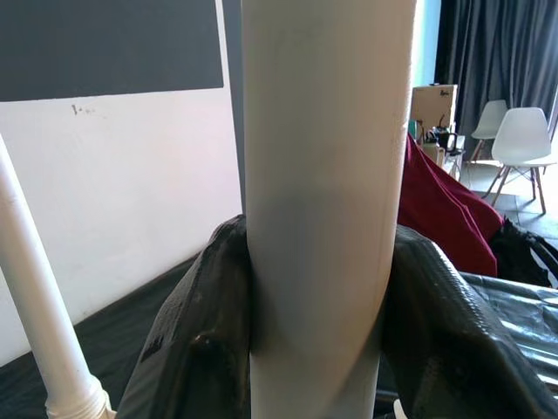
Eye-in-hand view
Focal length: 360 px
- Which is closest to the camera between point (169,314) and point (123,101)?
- Point (169,314) is in front.
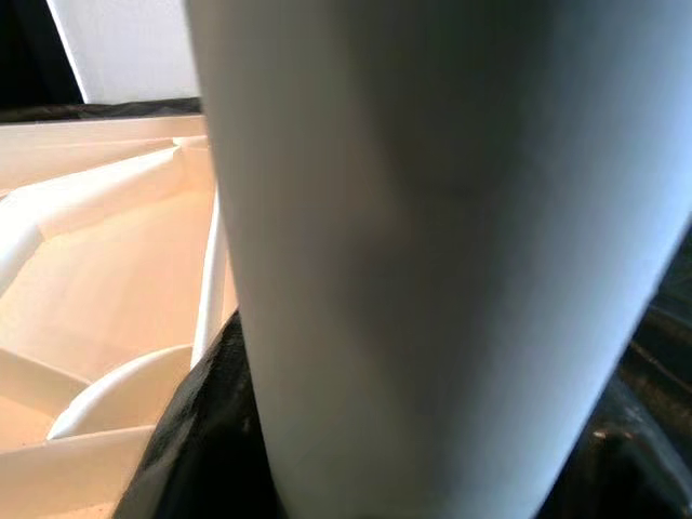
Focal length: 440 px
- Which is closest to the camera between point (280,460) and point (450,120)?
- Point (450,120) is in front.
